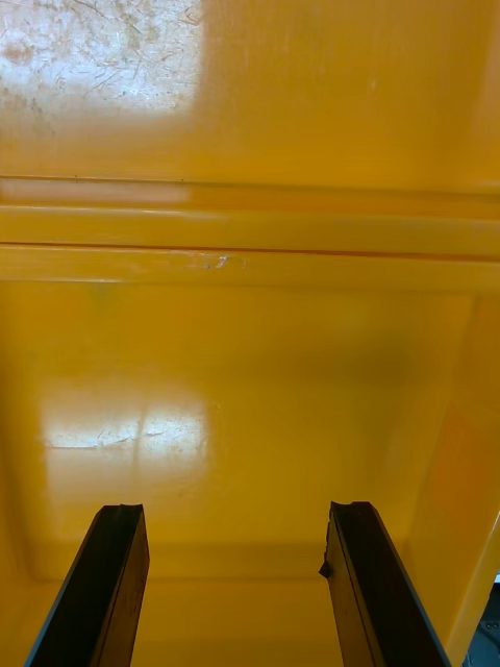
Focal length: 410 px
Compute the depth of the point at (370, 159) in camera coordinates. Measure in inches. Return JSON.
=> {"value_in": 8.4}
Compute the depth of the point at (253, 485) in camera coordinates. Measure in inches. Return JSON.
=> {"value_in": 11.6}
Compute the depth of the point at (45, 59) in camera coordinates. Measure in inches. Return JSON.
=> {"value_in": 7.5}
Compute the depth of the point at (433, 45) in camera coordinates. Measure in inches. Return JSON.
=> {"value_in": 7.7}
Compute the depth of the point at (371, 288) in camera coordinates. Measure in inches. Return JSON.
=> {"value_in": 6.8}
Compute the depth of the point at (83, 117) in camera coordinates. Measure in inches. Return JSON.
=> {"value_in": 7.9}
